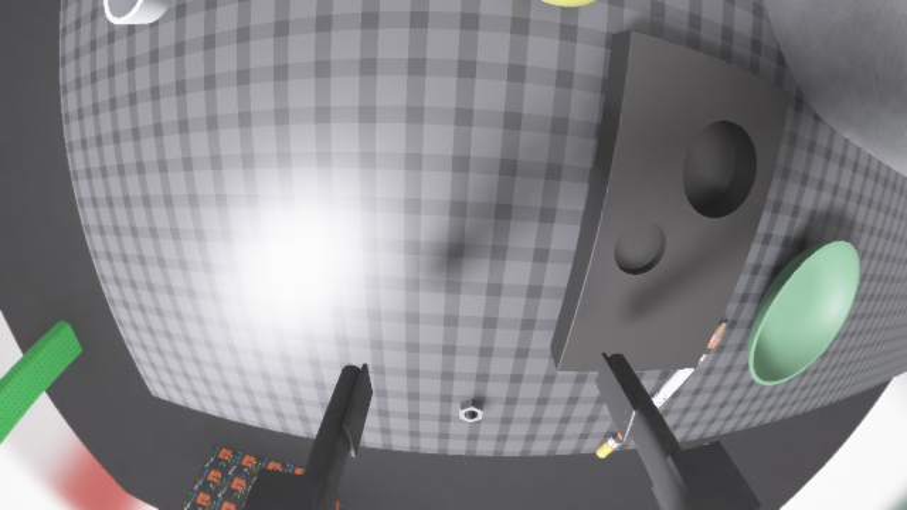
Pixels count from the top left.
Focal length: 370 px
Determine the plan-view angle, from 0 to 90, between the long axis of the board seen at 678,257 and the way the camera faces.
1 deg
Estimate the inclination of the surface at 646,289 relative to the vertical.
90 deg
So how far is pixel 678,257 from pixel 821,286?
154 mm
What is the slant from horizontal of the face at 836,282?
44 deg
